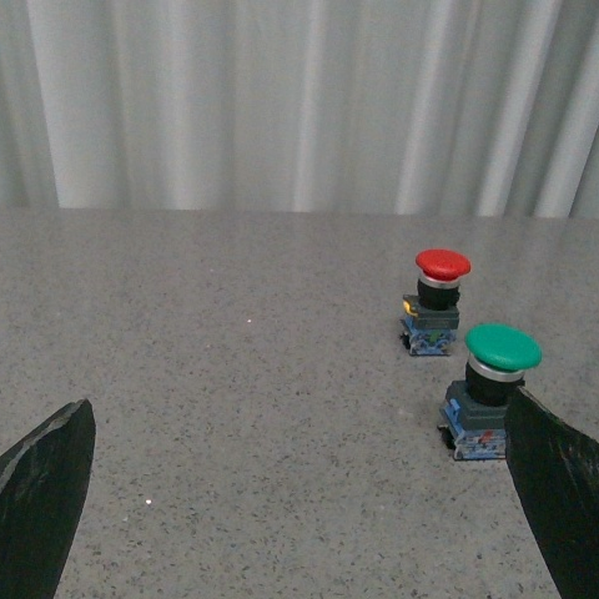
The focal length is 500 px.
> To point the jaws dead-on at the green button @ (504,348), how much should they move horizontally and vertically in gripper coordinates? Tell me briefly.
It's 131 mm to the right and 84 mm down.
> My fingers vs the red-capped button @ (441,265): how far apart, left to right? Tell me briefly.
131 mm to the right, approximately.
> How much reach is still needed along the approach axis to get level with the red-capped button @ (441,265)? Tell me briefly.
Around 244 mm forward.
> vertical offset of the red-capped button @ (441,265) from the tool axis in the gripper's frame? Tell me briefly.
Move the gripper 82 mm down.
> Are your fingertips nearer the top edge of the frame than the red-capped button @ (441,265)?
No.
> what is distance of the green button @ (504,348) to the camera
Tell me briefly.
That's 267 mm.
